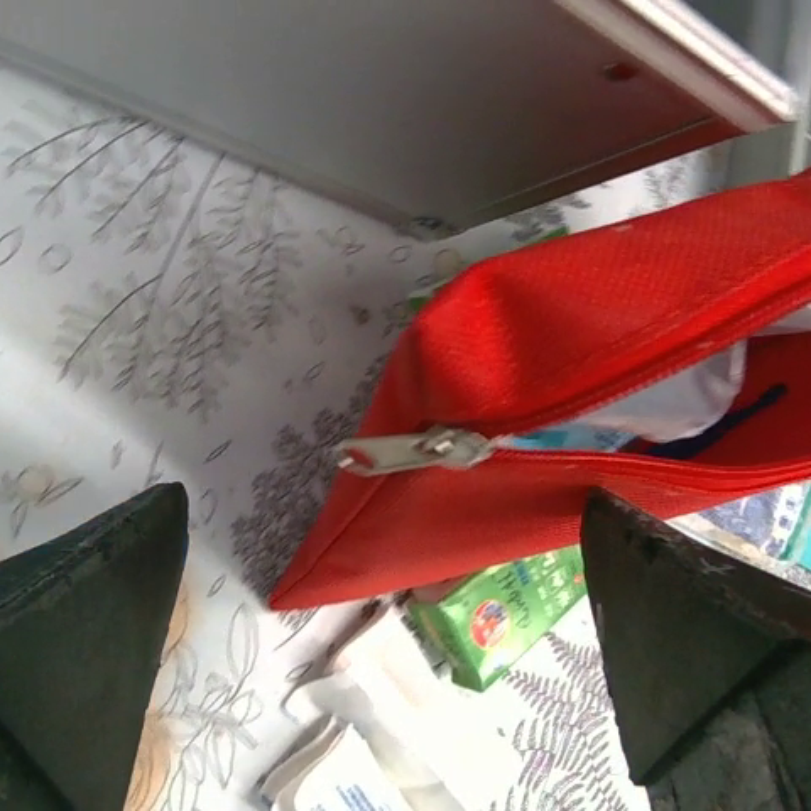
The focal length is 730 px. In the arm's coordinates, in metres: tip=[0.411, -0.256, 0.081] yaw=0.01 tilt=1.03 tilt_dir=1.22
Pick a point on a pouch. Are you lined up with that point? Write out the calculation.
Pouch: at (615, 387)
Where the gripper would land if lowered straight down: (378, 504)
Error right in the picture ≈ 0.010 m
Error up in the picture ≈ 0.020 m
Picture right, in the arm's axes = (cos(yaw), sin(yaw)) = (cos(0.01), sin(0.01)) = (1.000, 0.010)
Picture up, in the arm's axes = (-sin(yaw), cos(yaw)) = (-0.010, 1.000)
Move = error right × picture right + error up × picture up = 0.010 × (1.000, 0.010) + 0.020 × (-0.010, 1.000) = (0.010, 0.020) m
Goal = tip + move = (0.411, -0.256) + (0.010, 0.020) = (0.421, -0.236) m
Length of the move = √(0.010² + 0.020²) = 0.022 m
Lined up (within 0.02 m)? 0.022 ≥ 0.02, so no
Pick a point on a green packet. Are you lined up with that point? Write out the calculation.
Green packet: at (497, 619)
Where the gripper would land if lowered straight down: (378, 504)
Error right in the picture ≈ 0.073 m
Error up in the picture ≈ -0.042 m
Picture right, in the arm's axes = (cos(yaw), sin(yaw)) = (cos(0.01), sin(0.01)) = (1.000, 0.010)
Picture up, in the arm's axes = (-sin(yaw), cos(yaw)) = (-0.010, 1.000)
Move = error right × picture right + error up × picture up = 0.073 × (1.000, 0.010) + (-0.042) × (-0.010, 1.000) = (0.073, -0.041) m
Goal = tip + move = (0.411, -0.256) + (0.073, -0.041) = (0.484, -0.297) m
Length of the move = √(0.073² + (-0.041)²) = 0.084 m
Lined up (within 0.02 m)? 0.084 ≥ 0.02, so no
